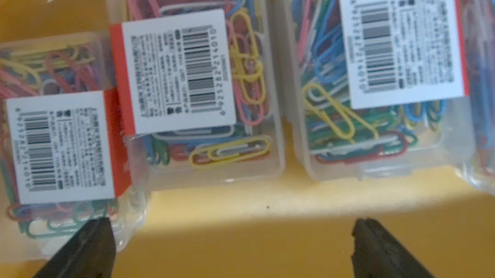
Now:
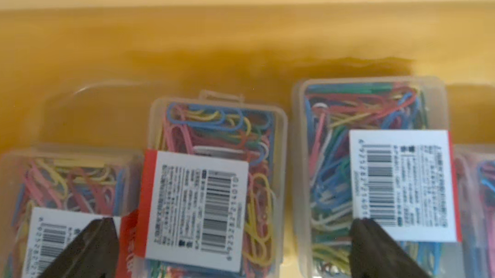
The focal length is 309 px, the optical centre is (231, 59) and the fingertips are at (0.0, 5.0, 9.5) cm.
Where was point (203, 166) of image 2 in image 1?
[174, 26]
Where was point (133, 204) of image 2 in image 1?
[112, 80]
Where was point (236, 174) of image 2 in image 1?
[212, 25]
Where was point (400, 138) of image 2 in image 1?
out of view
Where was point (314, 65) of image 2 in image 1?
out of view
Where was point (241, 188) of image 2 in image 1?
[220, 38]
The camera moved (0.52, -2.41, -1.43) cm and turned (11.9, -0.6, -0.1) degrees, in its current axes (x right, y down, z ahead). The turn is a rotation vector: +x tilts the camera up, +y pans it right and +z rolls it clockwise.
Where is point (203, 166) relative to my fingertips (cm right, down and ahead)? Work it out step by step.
In image 1: (174, 26)
Lens distortion: small, but non-square pixels can throw off triangulation
Estimated depth ≈ 10.4 cm
Right of the camera ≈ -0.9 cm
Down from the camera ≈ 3.4 cm
Offset = (right, down, depth) - fingertips = (-0.9, 3.4, 10.4) - (0.0, 5.0, 9.5) = (-0.9, -1.6, 0.9) cm
Would the fingertips close on that exact spot? no
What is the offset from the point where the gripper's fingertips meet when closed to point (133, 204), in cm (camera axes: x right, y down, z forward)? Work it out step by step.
In image 1: (112, 80)
Lens distortion: small, but non-square pixels can throw off triangulation
Estimated depth ≈ 10.8 cm
Right of the camera ≈ -3.4 cm
Down from the camera ≈ 4.8 cm
Offset = (right, down, depth) - fingertips = (-3.4, 4.8, 10.8) - (0.0, 5.0, 9.5) = (-3.4, -0.2, 1.3) cm
Would the fingertips close on that exact spot? maybe
